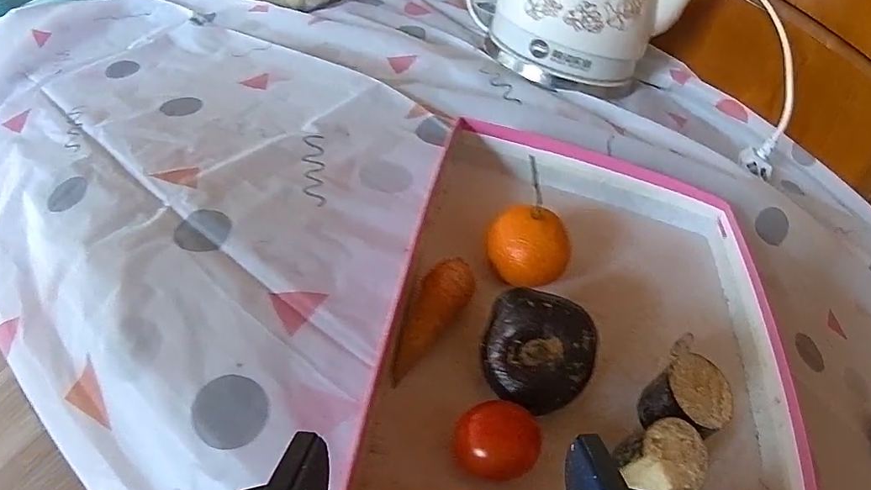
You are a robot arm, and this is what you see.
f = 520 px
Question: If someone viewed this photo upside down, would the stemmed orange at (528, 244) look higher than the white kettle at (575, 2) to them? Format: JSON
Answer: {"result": "yes"}

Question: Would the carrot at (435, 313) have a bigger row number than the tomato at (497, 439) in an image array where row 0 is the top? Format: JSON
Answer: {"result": "no"}

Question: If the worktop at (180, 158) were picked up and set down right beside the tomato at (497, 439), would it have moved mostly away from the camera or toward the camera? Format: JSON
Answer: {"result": "toward the camera"}

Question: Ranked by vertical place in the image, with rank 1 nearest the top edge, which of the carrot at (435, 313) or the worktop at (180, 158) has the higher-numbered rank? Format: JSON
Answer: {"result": "the carrot"}

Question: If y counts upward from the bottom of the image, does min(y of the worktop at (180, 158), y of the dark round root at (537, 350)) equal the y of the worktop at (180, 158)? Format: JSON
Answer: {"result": "no"}

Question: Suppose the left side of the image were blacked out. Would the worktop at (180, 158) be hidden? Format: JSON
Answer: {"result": "yes"}

